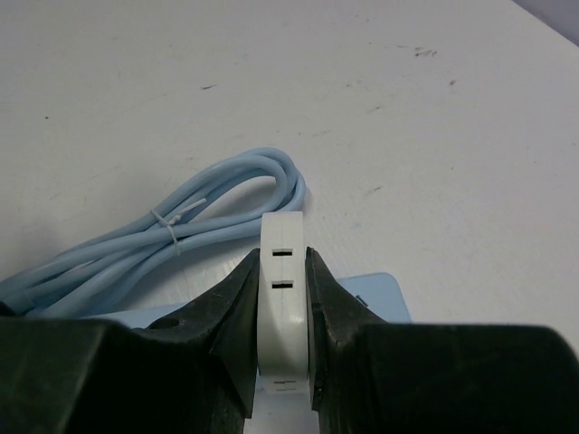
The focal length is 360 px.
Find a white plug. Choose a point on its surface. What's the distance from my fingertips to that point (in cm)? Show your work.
Where the fingertips would meet: pixel (283, 259), depth ≈ 14.9 cm
White plug: pixel (282, 307), depth ≈ 10.7 cm
Ahead = object depth - fingertip depth = 10.7 - 14.9 = -4.2 cm
Right of the fingertips ≈ 0.1 cm
Down from the fingertips ≈ 0.9 cm
Straight-line distance = sqrt(ahead^2 + right^2 + down^2) = sqrt((-4.2)^2 + 0.1^2 + 0.9^2) = 4.3 cm
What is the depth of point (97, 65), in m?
0.276
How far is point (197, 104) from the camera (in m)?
0.263
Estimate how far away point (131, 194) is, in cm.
22.2
